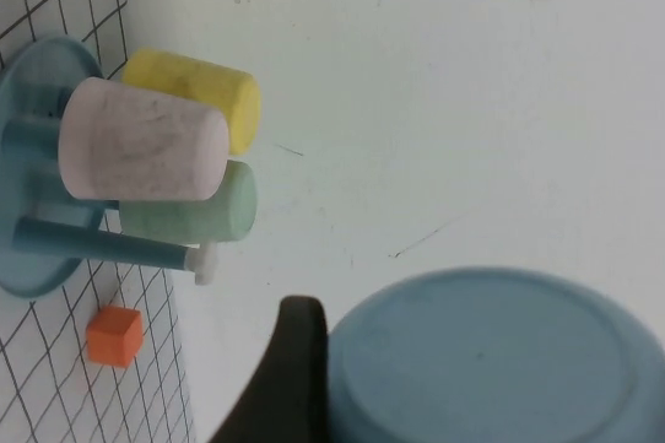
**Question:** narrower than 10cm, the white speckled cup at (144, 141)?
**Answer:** yes

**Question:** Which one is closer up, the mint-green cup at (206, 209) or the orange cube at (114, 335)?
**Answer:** the mint-green cup

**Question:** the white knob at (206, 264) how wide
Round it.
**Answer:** 2cm

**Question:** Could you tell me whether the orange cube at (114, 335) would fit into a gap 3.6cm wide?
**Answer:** no

